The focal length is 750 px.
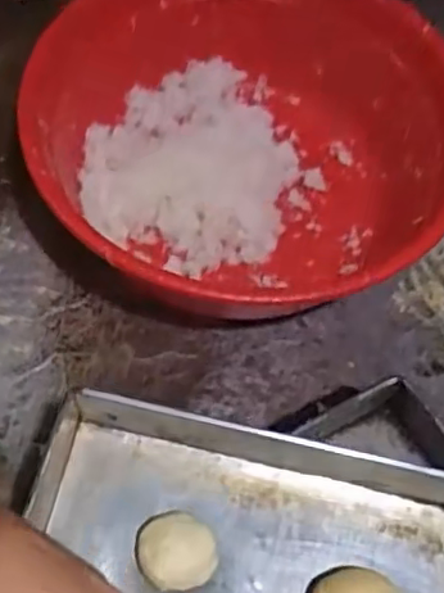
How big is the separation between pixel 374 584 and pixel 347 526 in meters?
0.052

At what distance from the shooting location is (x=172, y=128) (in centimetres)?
87.6

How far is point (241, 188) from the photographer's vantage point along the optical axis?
2.570ft

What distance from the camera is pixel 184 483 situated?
561mm

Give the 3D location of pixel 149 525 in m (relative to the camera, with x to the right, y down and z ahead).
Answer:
(-0.052, 0.163, 0.526)

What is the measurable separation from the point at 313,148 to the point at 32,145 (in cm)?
38.5

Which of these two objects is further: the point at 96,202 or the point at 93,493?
the point at 96,202

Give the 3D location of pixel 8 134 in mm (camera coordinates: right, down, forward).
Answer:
(-250, -189, 852)

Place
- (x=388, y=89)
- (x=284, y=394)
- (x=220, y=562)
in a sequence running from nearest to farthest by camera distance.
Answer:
(x=220, y=562) → (x=284, y=394) → (x=388, y=89)

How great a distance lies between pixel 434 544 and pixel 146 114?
0.566 m

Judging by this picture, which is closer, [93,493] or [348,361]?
[93,493]

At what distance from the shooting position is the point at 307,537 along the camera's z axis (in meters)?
0.550

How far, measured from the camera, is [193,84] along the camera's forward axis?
896 mm

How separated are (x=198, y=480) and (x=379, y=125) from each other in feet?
1.573

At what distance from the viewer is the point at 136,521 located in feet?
1.795

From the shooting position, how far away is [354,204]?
32.95 inches

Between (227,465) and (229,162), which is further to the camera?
(229,162)

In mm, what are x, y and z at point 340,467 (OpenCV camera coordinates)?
(89, 130, 574)

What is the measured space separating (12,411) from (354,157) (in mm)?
480

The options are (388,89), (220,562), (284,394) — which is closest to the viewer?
(220,562)

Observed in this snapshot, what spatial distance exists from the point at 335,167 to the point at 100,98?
281 millimetres

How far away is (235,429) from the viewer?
52.3cm

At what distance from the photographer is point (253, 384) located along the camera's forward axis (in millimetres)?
735
